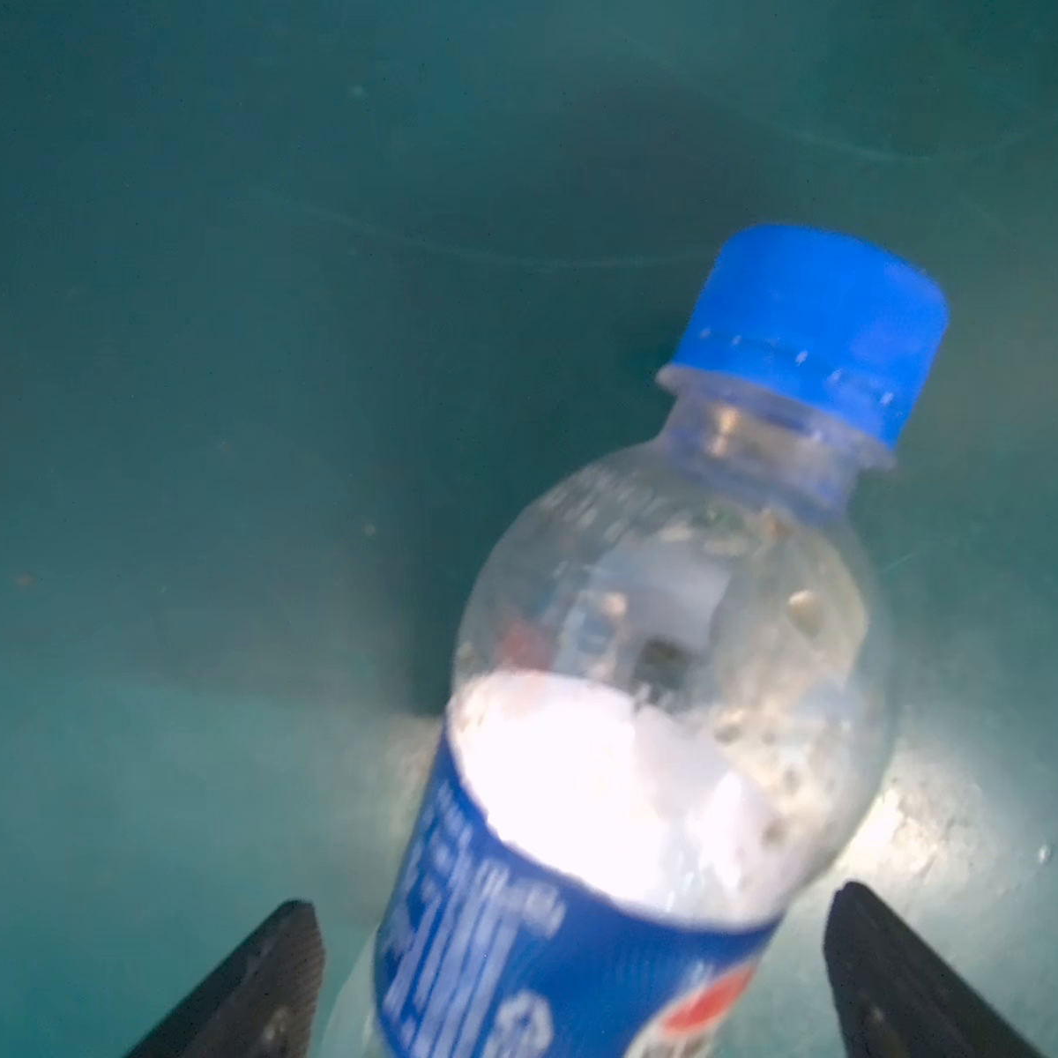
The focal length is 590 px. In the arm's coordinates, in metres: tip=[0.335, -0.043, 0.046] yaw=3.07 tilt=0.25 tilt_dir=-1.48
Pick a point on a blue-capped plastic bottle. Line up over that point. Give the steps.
Blue-capped plastic bottle: at (564, 861)
Spot straight below the gripper: (561, 794)
Gap right in the image ≈ 0.002 m
Gap up in the image ≈ 0.024 m (as if seen from straight overhead; perspective puts the point's pixel below the landing spot)
Image right, in the arm's axes = (cos(yaw), sin(yaw)) = (cos(3.07), sin(3.07)) = (-0.997, 0.072)
Image up, in the arm's axes = (-sin(yaw), cos(yaw)) = (-0.072, -0.997)
Move = gap right × image right + gap up × image up = 0.002 × (-0.997, 0.072) + 0.024 × (-0.072, -0.997) = (-0.004, -0.024) m
New position = tip + move = (0.335, -0.043) + (-0.004, -0.024) = (0.331, -0.067) m
Distance to move = √((-0.004)² + (-0.024)²) = 0.024 m
Lined up before the move (within 0.02 m)? 0.024 ≥ 0.02, so no
